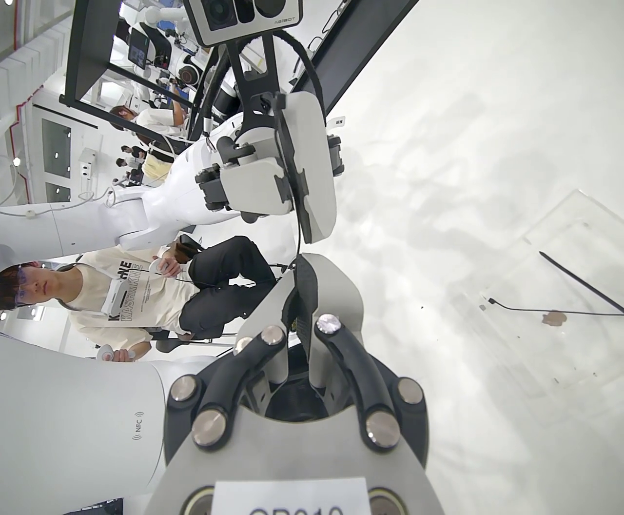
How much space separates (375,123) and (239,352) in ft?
1.14

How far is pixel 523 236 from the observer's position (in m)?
0.17

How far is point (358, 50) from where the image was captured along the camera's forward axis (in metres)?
0.72

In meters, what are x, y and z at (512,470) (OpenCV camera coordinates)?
(0.155, 0.158, 0.147)

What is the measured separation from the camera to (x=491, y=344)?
0.18m

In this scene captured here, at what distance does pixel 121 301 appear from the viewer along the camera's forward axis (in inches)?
37.50

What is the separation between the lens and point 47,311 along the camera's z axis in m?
3.38

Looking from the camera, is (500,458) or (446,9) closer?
(500,458)

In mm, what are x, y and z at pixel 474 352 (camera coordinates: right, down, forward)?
(144, 83, 186)

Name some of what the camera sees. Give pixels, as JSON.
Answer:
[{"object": "thin black zip tie", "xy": [299, 247]}]

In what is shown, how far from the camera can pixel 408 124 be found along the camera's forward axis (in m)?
0.28

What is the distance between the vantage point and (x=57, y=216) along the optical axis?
336mm

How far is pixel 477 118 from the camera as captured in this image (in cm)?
21.5

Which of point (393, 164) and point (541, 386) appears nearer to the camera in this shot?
point (541, 386)

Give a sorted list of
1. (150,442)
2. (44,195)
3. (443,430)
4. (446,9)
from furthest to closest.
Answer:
1. (44,195)
2. (150,442)
3. (446,9)
4. (443,430)

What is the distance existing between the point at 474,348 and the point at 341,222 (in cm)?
21.6

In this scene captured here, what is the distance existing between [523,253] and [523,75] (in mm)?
165

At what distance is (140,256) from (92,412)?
87.0cm
